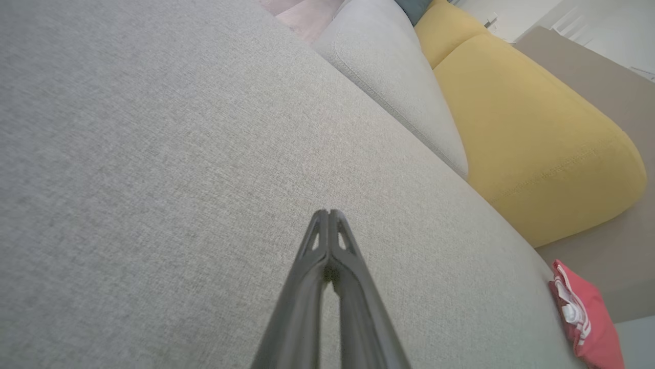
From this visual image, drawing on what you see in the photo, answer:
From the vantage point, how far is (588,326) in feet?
1.207

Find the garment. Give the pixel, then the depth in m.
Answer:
[589, 318], 0.401 m

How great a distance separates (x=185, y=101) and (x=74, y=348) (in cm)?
15.4

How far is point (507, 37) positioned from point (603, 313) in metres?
1.864

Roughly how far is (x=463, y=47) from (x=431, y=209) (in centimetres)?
143.9

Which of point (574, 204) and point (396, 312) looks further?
point (574, 204)

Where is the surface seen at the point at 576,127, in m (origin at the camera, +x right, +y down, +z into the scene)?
(0.635, -0.174, 0.607)

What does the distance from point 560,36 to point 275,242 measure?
185.5cm

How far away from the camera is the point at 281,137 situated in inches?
8.47

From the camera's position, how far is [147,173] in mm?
139

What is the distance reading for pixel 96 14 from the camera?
0.571ft

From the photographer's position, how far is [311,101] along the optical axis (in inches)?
10.84

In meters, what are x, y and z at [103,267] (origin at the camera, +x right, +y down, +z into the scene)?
(-0.104, 0.033, 0.112)

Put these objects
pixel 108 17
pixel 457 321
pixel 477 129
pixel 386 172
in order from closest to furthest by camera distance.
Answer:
pixel 108 17
pixel 457 321
pixel 386 172
pixel 477 129

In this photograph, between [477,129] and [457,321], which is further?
[477,129]

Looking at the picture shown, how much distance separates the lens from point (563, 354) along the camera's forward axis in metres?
0.356

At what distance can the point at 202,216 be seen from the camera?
0.482 ft

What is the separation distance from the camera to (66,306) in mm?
100
